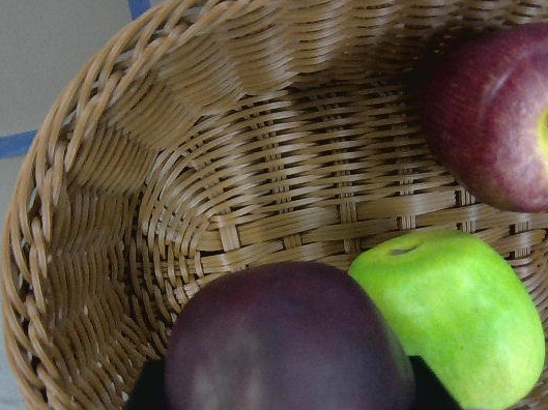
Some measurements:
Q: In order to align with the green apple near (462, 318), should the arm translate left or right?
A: right
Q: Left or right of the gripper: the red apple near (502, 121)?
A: right
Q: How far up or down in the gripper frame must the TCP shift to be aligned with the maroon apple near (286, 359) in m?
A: up: 0.022
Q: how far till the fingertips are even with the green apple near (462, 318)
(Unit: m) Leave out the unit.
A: 0.029
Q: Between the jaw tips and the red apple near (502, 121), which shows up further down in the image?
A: the jaw tips
